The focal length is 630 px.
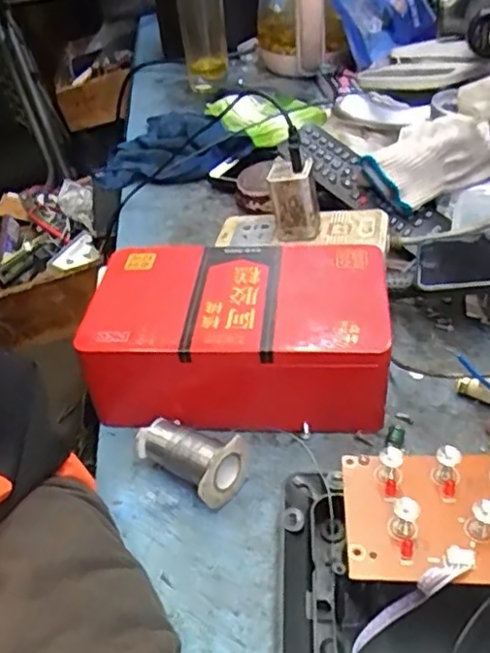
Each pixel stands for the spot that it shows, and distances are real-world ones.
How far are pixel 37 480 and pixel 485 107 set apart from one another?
1.737 ft

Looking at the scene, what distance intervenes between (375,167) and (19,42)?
1672 millimetres

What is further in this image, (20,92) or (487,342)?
(20,92)

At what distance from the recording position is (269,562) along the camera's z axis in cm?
35.9

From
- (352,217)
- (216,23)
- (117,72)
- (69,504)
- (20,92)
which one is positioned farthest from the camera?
(20,92)

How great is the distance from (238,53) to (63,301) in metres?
0.53

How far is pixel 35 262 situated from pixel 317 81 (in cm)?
48.5

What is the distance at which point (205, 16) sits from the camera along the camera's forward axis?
905mm

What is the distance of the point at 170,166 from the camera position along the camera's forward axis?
0.76m

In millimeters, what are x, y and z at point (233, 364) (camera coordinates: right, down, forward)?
(-7, 24, 396)

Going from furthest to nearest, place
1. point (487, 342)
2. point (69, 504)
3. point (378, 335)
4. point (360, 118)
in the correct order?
point (360, 118) > point (487, 342) > point (378, 335) > point (69, 504)

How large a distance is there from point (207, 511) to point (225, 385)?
8.0cm

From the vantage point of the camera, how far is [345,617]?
316mm

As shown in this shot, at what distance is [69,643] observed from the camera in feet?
0.75

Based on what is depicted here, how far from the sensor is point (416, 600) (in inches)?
12.15

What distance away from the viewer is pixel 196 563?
1.181 ft

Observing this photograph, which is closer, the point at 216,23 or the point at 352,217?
the point at 352,217

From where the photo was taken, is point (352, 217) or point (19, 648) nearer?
point (19, 648)

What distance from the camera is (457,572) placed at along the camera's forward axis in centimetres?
27.9

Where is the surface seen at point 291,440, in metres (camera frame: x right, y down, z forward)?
(0.031, 0.077, 0.426)

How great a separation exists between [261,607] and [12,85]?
6.300ft

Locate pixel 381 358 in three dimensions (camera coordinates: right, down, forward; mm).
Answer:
(83, 20, 387)

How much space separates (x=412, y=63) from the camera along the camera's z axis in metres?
0.84
